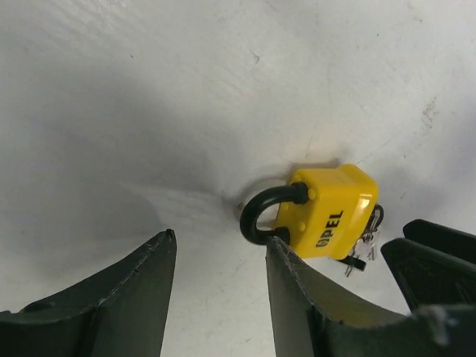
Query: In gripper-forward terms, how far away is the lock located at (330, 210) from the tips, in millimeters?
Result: 19 mm
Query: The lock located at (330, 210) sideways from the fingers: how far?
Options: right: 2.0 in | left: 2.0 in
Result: right: 2.0 in
